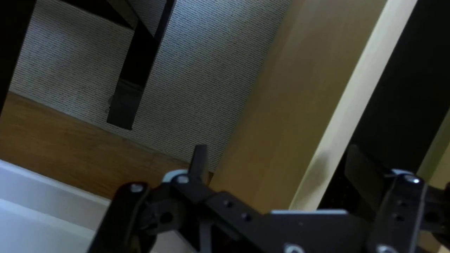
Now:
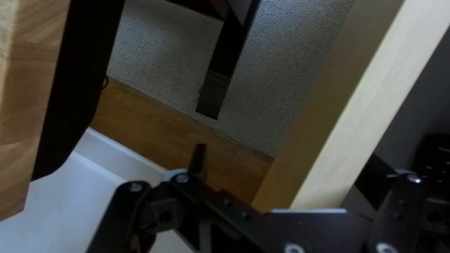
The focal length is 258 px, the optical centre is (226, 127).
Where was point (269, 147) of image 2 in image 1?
[186, 153]
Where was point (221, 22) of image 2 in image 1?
[132, 31]
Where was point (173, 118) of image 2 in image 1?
[79, 130]
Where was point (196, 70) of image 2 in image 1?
[105, 78]
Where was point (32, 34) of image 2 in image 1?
out of view
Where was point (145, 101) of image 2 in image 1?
[42, 112]
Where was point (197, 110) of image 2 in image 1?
[108, 120]
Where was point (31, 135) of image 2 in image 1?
out of view
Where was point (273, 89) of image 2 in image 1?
[187, 98]
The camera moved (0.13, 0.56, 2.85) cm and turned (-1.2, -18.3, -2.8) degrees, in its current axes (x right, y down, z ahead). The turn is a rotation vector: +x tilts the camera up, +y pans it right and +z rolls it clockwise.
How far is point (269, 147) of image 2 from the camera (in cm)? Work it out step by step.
In image 1: (186, 153)
Lens distortion: small
With the camera's turn undone = (186, 153) rotated by (1.2, 18.3, 2.8) degrees = (268, 148)
Parallax in x = 268 − 269 = -1 px, too small to triangulate
Depth by eye ≈ 84.6 cm
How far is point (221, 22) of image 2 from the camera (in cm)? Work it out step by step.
In image 1: (132, 31)
Lens distortion: small
With the camera's turn undone = (132, 31) rotated by (1.2, 18.3, 2.8) degrees = (222, 28)
Parallax in y = 28 − 22 = 6 px, too small to triangulate
Depth by eye ≈ 81.8 cm
